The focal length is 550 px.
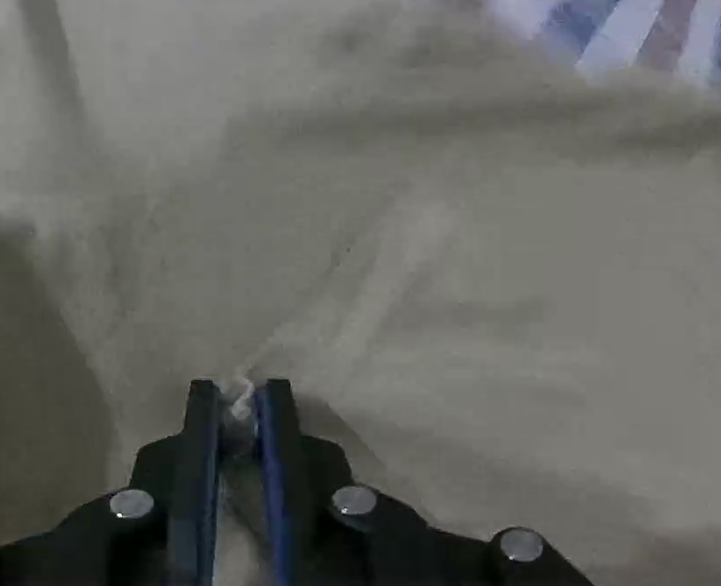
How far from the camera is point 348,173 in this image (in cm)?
16.6

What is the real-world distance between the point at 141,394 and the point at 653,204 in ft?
0.664

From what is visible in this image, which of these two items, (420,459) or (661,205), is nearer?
(420,459)

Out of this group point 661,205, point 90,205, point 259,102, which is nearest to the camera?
point 90,205

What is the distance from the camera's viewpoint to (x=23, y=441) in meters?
0.113

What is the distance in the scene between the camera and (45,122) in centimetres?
14.9

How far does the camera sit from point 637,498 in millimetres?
147

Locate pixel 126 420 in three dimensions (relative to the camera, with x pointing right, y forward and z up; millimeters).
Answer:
(-57, 125, -33)

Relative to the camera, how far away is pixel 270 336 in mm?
142

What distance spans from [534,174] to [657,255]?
6.0 cm

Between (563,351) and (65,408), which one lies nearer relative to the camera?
(65,408)

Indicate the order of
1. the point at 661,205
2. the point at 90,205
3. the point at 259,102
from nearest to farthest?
the point at 90,205, the point at 259,102, the point at 661,205

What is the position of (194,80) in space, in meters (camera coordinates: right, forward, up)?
(-0.055, 0.169, 0.072)

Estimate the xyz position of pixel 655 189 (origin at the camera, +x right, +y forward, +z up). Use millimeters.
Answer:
(130, 207, 41)

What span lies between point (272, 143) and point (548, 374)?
0.358 feet

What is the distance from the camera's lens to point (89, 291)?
0.135 metres

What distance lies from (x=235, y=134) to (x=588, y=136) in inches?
5.70

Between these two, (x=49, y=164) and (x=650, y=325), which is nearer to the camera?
(x=49, y=164)

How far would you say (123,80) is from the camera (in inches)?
6.42

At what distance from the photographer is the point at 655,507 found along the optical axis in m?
0.147

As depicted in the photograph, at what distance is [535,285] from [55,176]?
151mm

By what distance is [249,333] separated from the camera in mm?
141
